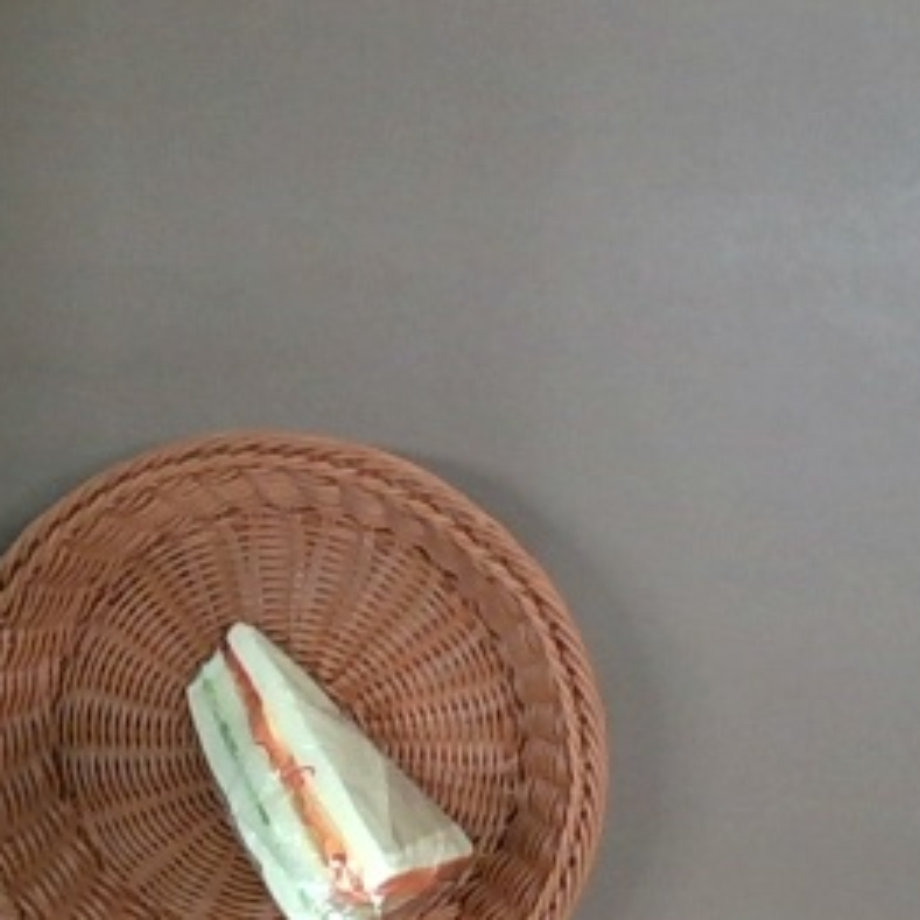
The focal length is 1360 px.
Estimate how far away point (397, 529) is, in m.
0.605
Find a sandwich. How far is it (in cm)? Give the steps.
Location: (320, 788)
Edge pixels: (245, 845), (359, 732)
Apparent size = √((359 − 245)² + (845 − 732)²) = 161 px
Actual size ≈ 6.8 cm
Distance from the camera = focal length × actual size / apparent size = 1360 × 6.8 / 161 = 57.4 cm
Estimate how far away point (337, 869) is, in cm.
52.8
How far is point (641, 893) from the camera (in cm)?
65.7
